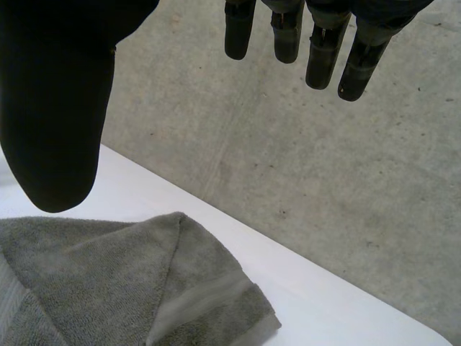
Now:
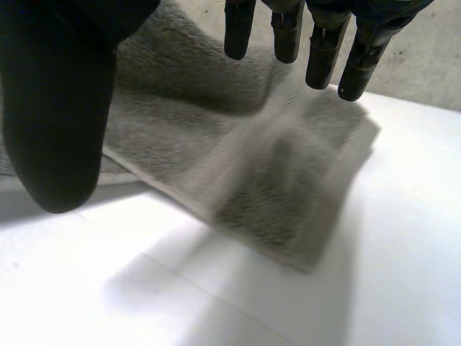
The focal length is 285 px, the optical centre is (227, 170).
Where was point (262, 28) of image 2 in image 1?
[192, 162]
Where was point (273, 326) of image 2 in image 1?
out of view
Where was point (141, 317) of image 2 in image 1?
out of view
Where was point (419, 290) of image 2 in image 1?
out of view
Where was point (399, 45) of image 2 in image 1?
[283, 206]
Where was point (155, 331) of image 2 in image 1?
out of view
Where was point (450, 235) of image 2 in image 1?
out of view
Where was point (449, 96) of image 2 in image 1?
[310, 251]
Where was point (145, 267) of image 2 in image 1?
out of view
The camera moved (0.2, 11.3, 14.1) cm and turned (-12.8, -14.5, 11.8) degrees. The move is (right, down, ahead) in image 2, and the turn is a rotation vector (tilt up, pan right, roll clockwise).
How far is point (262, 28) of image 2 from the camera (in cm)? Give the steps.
Match in image 1: (192, 162)
Lens distortion: small
With the camera's turn undone = (192, 162) rotated by (12.8, 14.5, -11.8) degrees = (257, 97)
Shift in y = 97 - 28 = 69 px
Pixels from centre = 97 - 170 = -73 px
Depth = (focal length * move down - pixels from centre * move ahead) / shift = (285 * 11.3 - (-73) * 14.1) / 69 = (3220.5 - (-1029.3)) / 69 = 4249.8 / 69 = 61.6 cm
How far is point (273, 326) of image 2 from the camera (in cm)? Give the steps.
Match in image 1: out of view, so can't triangulate
Estimated depth ≈ 13.1 cm
